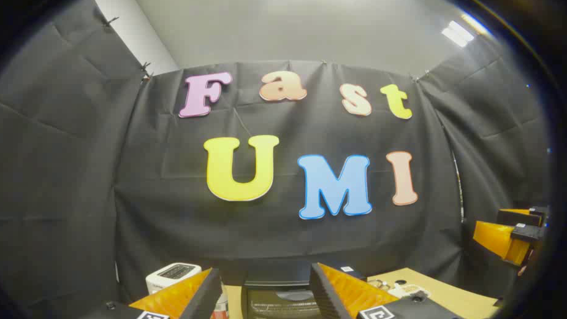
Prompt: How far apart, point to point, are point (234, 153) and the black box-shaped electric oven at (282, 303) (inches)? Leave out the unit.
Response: 29.0

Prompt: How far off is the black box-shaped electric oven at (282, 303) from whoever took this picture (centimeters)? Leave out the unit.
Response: 39.9

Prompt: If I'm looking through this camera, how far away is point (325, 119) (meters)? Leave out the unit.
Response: 1.015

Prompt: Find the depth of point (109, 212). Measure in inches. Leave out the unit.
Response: 23.7

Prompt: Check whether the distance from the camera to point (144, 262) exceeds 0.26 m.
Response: Yes.

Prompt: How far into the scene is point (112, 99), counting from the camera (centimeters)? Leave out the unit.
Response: 72.8

